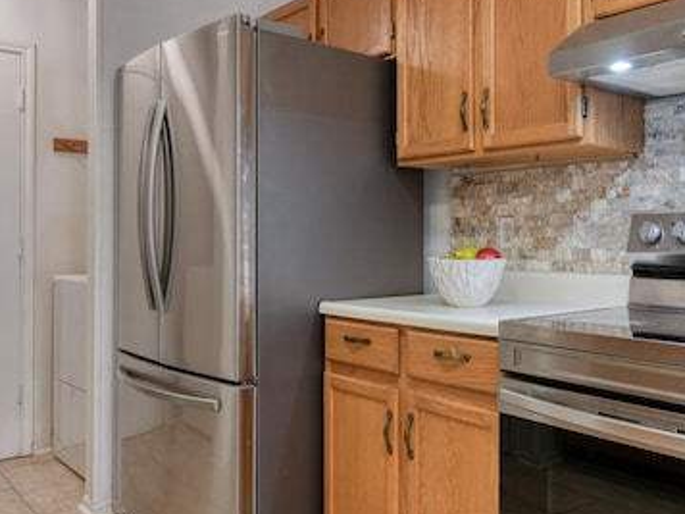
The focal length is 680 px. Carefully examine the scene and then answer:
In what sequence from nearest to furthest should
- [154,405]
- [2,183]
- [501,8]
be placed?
1. [501,8]
2. [154,405]
3. [2,183]

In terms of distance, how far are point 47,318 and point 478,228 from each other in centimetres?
235

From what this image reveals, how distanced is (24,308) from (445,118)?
246 centimetres

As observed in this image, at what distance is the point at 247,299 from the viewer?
83.1 inches

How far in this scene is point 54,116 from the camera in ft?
11.9

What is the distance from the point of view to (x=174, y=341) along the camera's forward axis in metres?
2.35

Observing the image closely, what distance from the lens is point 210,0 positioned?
10.2 ft

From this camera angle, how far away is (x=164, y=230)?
7.79 feet

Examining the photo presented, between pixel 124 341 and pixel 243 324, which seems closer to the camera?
pixel 243 324

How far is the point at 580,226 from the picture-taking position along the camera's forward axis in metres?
2.23

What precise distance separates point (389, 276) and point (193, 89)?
0.95 metres

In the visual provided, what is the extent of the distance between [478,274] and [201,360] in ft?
3.05

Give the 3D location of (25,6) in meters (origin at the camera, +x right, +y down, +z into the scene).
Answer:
(-1.65, -1.31, 3.53)

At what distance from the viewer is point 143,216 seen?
8.10 ft

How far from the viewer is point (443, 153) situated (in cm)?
228

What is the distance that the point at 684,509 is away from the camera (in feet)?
4.41

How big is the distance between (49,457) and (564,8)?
127 inches

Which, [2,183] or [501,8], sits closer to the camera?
[501,8]

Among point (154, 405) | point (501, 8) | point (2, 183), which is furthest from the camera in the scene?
point (2, 183)

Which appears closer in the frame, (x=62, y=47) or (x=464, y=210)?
(x=464, y=210)

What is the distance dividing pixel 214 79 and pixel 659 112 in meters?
1.37

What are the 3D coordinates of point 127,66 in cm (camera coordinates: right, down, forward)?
(-83, -74, 262)

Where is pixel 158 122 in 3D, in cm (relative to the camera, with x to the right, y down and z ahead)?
(-65, -48, 240)
